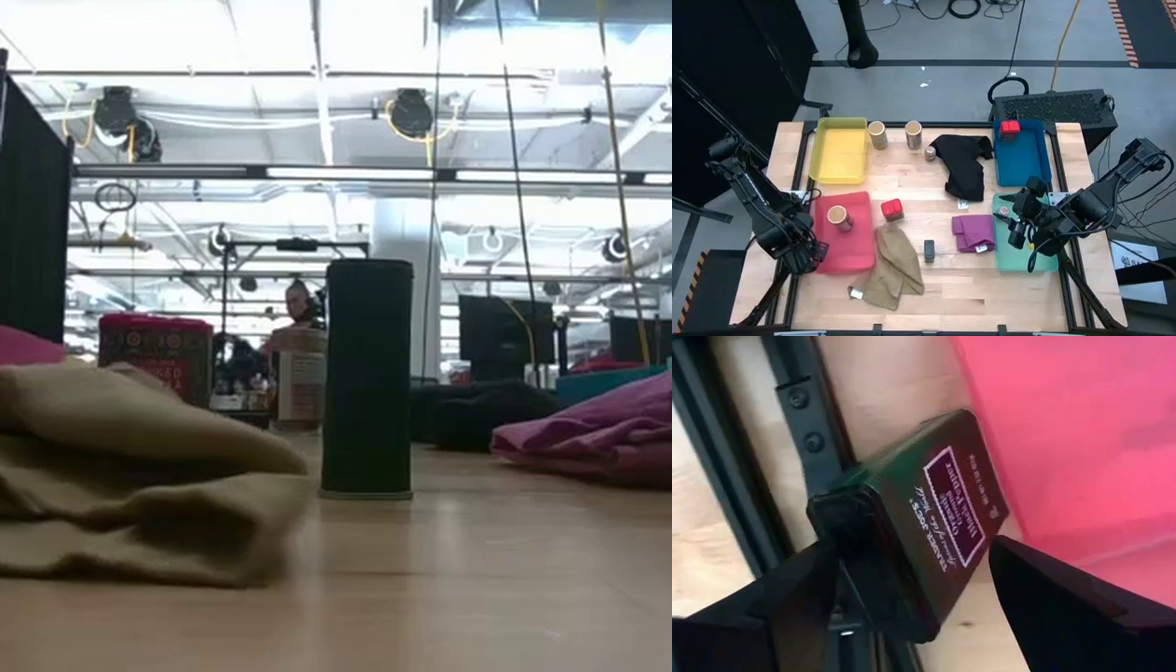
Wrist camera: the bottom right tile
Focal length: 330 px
I need the distance between the fingertips and the red tray at pixel (1081, 418).
11.1 cm

What is the two-direction offset between the gripper axis and the dark green spice tin at pixel (934, 535)?
right 0.8 cm, up 0.4 cm

